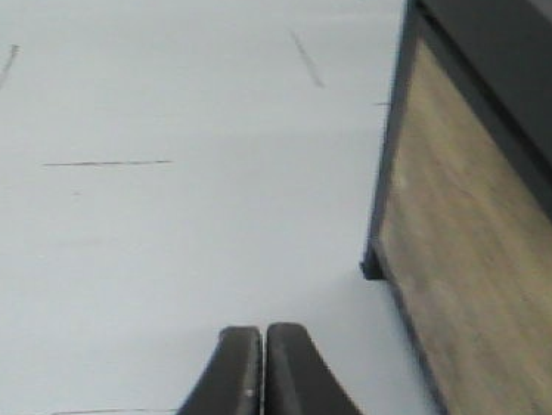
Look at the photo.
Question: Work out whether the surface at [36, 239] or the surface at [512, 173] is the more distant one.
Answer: The surface at [36, 239].

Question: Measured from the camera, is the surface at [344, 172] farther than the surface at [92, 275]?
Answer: Yes.

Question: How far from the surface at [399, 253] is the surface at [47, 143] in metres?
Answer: Approximately 0.96 m.

